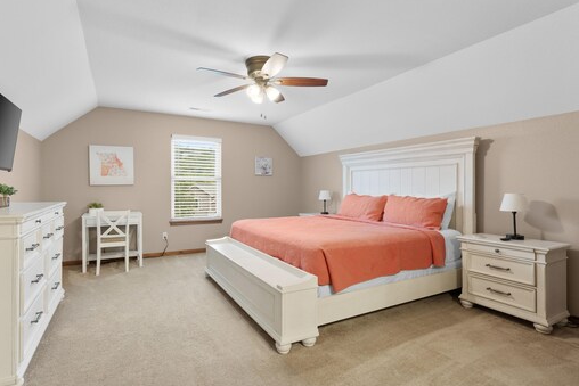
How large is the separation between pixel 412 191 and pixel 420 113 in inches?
40.4

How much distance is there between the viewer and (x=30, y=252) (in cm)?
191

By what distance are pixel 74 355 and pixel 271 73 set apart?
2594 mm

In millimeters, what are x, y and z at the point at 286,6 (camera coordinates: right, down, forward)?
(-27, -1299, 2070)

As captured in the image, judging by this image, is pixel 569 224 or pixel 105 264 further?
pixel 105 264

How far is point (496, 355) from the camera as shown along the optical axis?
7.32 feet

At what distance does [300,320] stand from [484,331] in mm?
1527

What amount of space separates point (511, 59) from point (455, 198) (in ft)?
5.03

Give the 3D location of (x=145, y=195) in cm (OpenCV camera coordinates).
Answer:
(-237, 3, 482)

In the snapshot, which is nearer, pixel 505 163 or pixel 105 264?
pixel 505 163

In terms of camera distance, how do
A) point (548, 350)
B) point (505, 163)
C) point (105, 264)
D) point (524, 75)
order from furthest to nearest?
point (105, 264) > point (505, 163) > point (524, 75) > point (548, 350)

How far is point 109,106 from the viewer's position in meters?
4.45

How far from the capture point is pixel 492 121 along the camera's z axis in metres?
3.34

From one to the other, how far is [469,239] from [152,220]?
14.3 ft

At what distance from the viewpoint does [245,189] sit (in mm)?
5748

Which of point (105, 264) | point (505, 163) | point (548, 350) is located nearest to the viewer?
point (548, 350)

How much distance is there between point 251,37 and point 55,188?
374cm

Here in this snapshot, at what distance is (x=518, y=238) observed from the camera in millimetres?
2930

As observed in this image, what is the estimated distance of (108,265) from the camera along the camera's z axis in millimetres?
4296

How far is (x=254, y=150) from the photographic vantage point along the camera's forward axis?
581cm

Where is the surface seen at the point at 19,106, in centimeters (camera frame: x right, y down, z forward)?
(-261, -84, 274)

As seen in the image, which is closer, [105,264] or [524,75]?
[524,75]

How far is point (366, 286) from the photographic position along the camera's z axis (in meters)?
2.71
